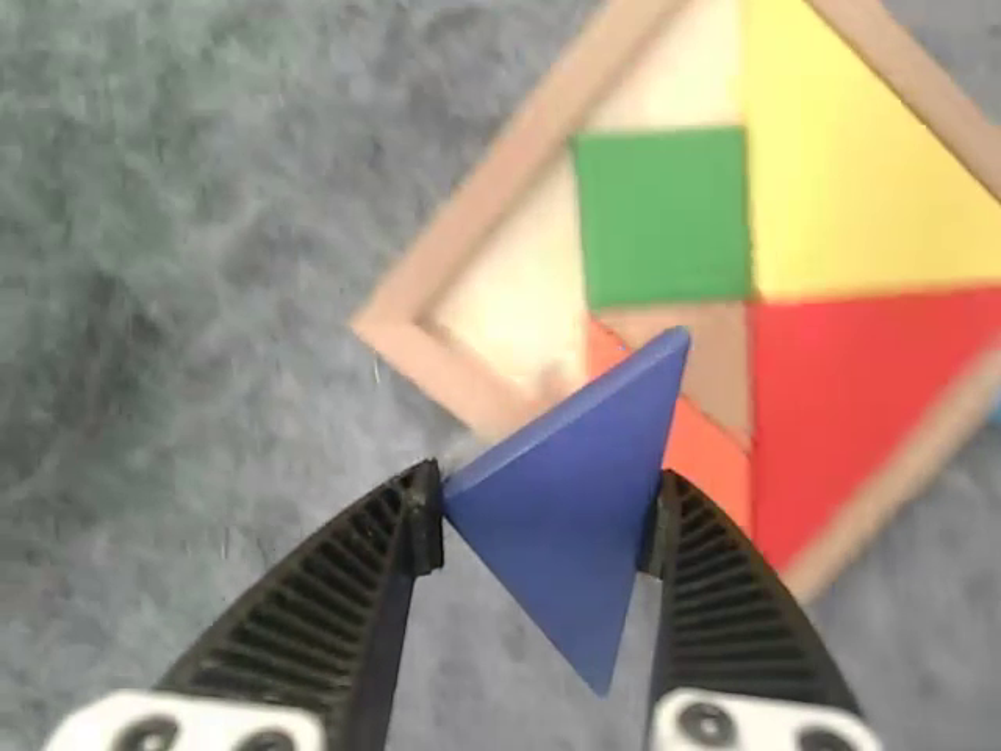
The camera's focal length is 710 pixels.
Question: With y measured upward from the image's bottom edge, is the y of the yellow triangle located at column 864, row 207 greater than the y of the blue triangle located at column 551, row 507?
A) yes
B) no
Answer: A

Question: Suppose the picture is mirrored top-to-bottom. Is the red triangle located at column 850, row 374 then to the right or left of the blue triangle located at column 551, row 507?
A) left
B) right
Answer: B

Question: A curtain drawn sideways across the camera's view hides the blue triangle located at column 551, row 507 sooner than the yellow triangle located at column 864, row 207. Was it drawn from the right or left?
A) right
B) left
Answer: B

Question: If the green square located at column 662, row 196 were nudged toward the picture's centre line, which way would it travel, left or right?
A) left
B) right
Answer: A

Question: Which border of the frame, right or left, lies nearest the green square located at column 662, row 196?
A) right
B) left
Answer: A

